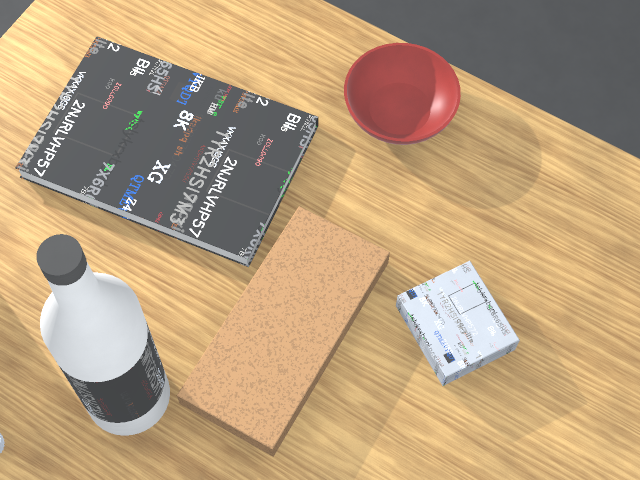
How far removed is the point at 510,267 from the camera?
105.9cm

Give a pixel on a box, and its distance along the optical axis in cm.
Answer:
(284, 330), 100.1 cm

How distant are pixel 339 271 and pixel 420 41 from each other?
3.641ft

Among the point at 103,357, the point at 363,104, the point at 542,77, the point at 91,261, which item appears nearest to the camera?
the point at 103,357

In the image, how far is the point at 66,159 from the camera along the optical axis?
42.68 inches

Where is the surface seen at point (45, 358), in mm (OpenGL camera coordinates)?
(-252, -109, -1016)

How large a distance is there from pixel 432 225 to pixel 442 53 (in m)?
1.022

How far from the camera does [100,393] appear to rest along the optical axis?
34.46 inches

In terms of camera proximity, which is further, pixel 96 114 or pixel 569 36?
pixel 569 36

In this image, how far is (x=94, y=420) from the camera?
97.6 cm

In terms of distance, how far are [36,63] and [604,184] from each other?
0.594 metres

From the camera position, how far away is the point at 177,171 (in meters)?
1.079

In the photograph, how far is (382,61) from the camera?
113.5 centimetres

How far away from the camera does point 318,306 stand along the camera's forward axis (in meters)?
1.011

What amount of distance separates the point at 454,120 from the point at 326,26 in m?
0.174

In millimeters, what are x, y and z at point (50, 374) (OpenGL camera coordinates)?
(-245, -122, -1010)

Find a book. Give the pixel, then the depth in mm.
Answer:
[170,150], 1089 mm

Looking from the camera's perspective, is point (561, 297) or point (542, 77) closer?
point (561, 297)

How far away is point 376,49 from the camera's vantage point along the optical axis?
3.683ft
